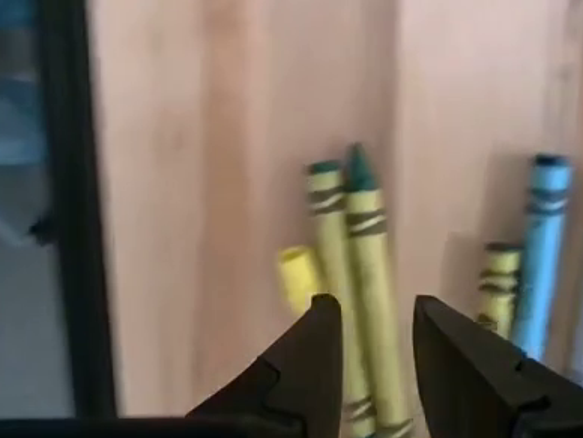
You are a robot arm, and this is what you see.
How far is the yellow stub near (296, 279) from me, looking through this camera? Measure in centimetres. 13.6
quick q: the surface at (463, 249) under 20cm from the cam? Yes
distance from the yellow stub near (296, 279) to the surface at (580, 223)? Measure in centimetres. 7.5
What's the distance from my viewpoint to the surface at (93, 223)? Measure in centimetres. 16.4
